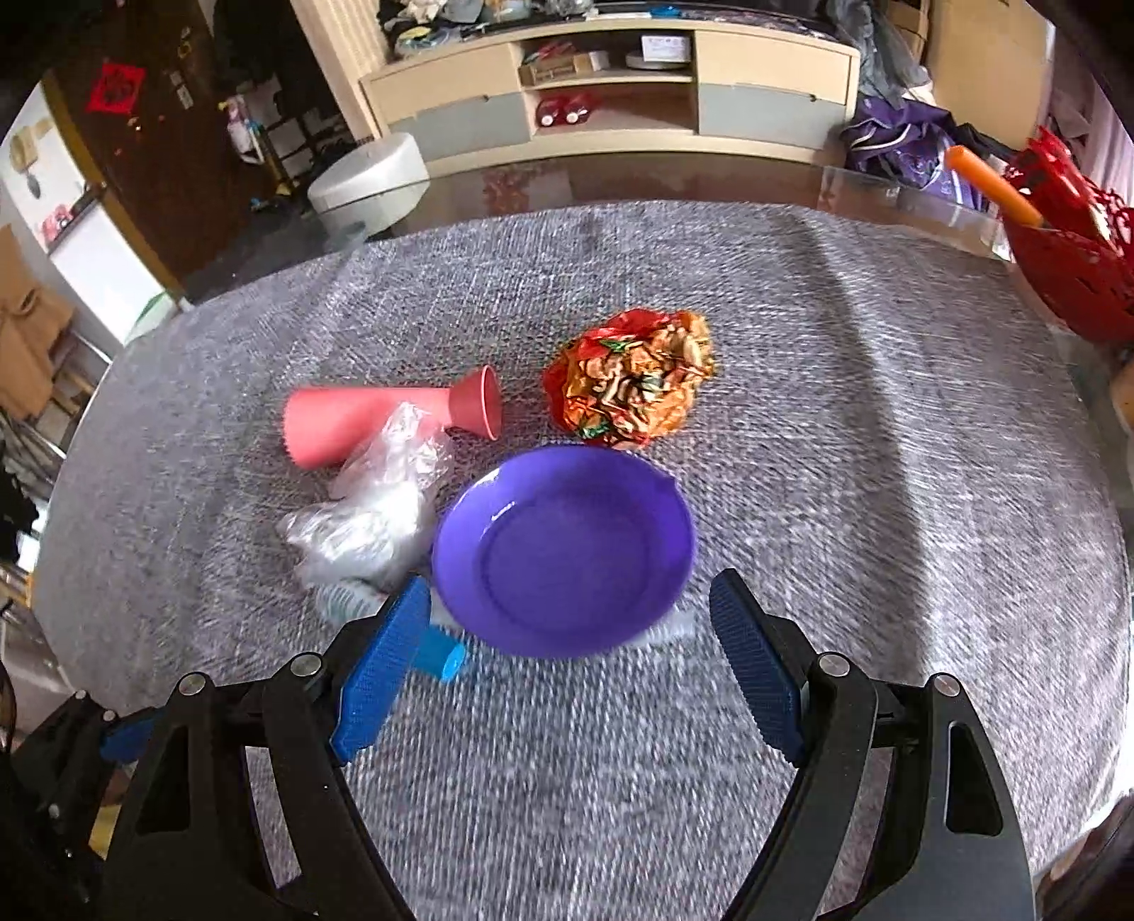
- Is the crumpled snack wrapper at (629,375) narrower than a width of 0.8 inches? Return JSON.
- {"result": false}
- Say whether the crumpled snack wrapper at (629,375) appears up or down from the purple bowl at (564,550) in the image. Return JSON.
- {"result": "up"}
